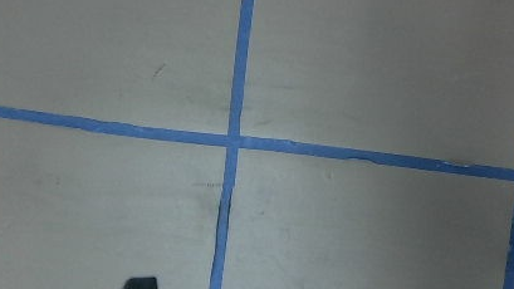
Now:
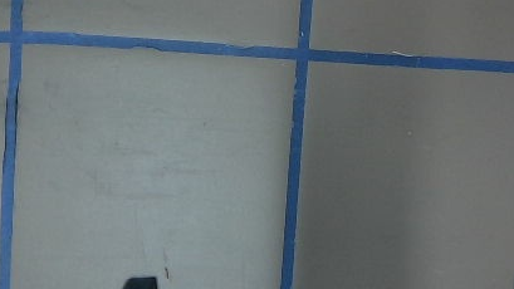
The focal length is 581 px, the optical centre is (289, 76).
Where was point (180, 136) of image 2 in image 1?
[390, 251]
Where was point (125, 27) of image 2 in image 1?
[341, 137]
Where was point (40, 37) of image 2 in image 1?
[257, 142]
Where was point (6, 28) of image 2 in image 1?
[224, 132]
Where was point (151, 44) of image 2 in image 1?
[367, 156]
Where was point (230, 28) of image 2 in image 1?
[449, 145]
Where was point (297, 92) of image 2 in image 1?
out of view
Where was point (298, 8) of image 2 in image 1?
out of view
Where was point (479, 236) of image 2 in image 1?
out of view
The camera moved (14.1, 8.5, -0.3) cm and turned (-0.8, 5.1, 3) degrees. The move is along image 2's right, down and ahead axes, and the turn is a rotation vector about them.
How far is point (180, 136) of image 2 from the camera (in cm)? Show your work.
Match in image 1: (390, 251)
Lens distortion: small
Corrected for the turn = (390, 251) rotated by (0.8, -5.1, -3) degrees = (346, 236)
Parallax in x = 346 − 180 = 166 px
Pixels from centre = 346 − 289 = 57 px
Depth = (focal length × move right − pixels from centre × move ahead) ÷ parallax = (581 × 14.1 − 57 × (-0.3)) ÷ 166 = (8192.1 − (-17.1)) ÷ 166 = 8209.2 ÷ 166 = 49.5 cm
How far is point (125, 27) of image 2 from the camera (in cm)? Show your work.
Match in image 1: (341, 137)
Lens distortion: small
Corrected for the turn = (341, 137) rotated by (0.8, -5.1, -3) degrees = (292, 127)
Parallax in x = 292 − 125 = 167 px
Pixels from centre = 292 − 289 = 3 px
Depth = (focal length × move right − pixels from centre × move ahead) ÷ parallax = (581 × 14.1 − 3 × (-0.3)) ÷ 167 = (8192.1 − (-0.9)) ÷ 167 = 8193 ÷ 167 = 49.1 cm
